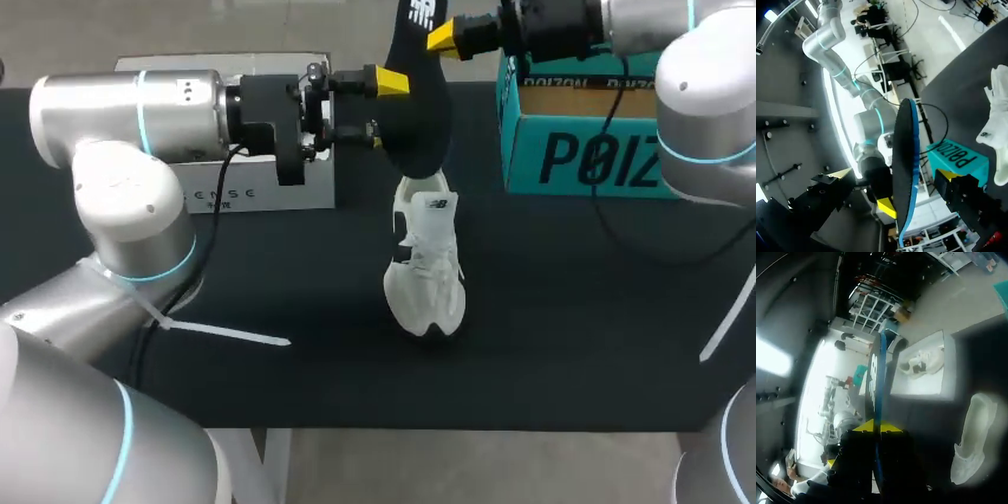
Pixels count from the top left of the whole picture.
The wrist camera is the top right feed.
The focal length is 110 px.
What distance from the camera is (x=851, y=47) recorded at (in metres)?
3.033

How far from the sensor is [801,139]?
91.39 inches

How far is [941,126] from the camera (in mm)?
676

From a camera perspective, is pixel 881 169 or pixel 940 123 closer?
pixel 881 169

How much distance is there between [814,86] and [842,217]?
4.082 metres

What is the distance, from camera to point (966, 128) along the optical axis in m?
0.394

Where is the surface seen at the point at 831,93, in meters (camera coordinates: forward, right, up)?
(3.046, -1.548, 0.977)

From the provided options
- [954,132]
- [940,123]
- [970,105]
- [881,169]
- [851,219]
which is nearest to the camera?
[881,169]

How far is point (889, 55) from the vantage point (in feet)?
8.996

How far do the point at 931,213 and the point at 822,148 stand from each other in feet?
11.874

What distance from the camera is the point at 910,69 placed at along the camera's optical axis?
6.940ft

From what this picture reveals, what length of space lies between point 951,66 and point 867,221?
15.253 feet

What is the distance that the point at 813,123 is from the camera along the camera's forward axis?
115.20 inches

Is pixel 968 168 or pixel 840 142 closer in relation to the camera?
pixel 968 168

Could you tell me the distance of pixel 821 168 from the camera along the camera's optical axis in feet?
8.818

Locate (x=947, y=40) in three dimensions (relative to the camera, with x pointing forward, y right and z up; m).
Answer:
(0.960, 0.820, 1.172)

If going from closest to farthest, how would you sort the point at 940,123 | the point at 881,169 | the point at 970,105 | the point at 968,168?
the point at 881,169
the point at 968,168
the point at 970,105
the point at 940,123

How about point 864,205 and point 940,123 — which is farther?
point 864,205

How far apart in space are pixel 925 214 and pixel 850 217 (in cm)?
236.9

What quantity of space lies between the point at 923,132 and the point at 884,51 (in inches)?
110.86

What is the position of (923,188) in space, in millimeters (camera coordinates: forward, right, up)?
(2936, 1272, -1983)

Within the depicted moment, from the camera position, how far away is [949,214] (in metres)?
1.746

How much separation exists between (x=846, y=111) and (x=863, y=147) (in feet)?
10.139
